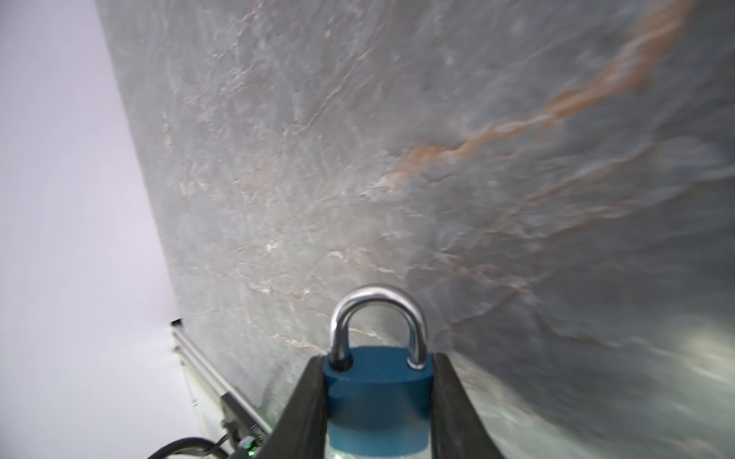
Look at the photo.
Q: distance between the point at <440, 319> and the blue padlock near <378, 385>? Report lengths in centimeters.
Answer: 4 cm.
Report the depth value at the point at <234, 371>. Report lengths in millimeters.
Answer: 303 mm.
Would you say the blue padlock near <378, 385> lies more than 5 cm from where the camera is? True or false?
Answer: True.
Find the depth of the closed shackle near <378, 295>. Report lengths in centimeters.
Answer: 8 cm.
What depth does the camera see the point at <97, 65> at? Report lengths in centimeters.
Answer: 35 cm.
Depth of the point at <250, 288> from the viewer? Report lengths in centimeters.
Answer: 22 cm.
